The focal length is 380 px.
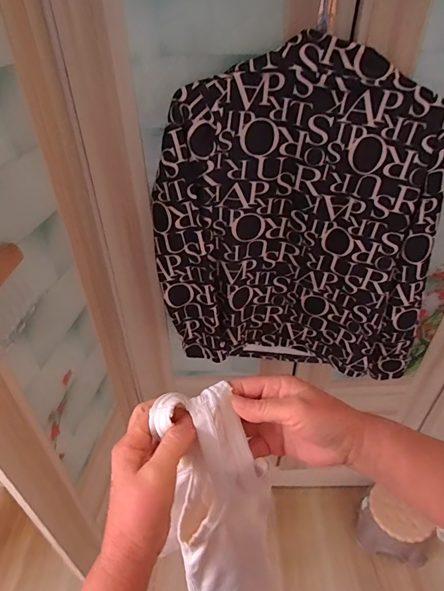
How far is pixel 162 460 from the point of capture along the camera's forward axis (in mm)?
265

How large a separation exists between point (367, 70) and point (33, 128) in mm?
448

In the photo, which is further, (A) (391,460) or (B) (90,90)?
(B) (90,90)

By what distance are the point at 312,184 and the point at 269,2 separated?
236 mm

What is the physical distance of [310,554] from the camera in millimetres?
1115

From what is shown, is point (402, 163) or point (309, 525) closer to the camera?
point (402, 163)

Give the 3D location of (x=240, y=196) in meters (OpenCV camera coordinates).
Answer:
(0.030, -0.158, 0.619)

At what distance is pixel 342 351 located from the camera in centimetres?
77.1

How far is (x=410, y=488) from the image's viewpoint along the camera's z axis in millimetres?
290

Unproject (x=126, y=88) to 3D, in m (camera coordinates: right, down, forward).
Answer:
(-0.138, -0.298, 0.564)

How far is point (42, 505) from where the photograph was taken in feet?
1.966

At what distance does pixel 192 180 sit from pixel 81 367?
15.56 inches

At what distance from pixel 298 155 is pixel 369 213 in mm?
146

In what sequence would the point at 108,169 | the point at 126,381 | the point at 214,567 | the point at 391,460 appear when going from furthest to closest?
1. the point at 126,381
2. the point at 108,169
3. the point at 214,567
4. the point at 391,460

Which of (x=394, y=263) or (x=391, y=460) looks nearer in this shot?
(x=391, y=460)

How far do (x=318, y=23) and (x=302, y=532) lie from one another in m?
1.285

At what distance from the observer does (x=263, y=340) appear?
827 mm

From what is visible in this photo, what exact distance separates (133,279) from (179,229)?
0.198 metres

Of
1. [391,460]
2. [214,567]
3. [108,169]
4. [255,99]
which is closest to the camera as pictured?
[391,460]

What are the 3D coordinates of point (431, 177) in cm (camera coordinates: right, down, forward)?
(31.0, -17.4, 56.7)

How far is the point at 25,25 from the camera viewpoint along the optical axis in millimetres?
490

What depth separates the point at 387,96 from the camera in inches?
20.62

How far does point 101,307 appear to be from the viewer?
0.747 m
